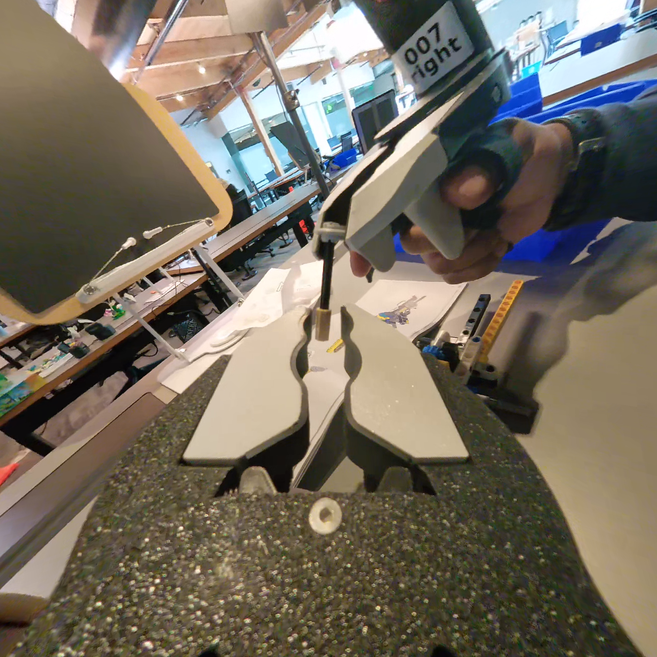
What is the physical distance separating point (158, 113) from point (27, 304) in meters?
0.337

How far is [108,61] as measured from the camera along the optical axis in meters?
3.065

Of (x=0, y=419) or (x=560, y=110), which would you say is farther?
(x=0, y=419)

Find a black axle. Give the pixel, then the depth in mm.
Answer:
[326, 275], 127 mm

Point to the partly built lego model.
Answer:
(473, 350)

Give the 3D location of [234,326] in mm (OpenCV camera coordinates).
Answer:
(-148, -2, 434)

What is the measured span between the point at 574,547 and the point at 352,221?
112mm

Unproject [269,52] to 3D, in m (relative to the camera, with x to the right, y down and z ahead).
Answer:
(-0.136, -0.640, 0.640)

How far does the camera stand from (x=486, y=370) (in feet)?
0.594

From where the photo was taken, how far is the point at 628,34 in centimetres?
272.4

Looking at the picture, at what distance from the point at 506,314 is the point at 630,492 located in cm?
12.9

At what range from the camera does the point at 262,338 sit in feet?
0.335

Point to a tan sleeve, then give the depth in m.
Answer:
[322,324], 0.133 m

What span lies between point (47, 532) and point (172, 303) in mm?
1369

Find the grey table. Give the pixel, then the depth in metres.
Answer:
[586, 444], 0.155 metres

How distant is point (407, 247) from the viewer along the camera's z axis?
0.620 ft

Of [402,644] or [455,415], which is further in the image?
[455,415]

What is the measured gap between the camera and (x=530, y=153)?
16.0 cm

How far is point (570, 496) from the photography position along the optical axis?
14.2cm

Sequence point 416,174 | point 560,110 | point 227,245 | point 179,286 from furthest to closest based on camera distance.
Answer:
point 227,245, point 179,286, point 560,110, point 416,174

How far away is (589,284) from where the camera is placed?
245 millimetres
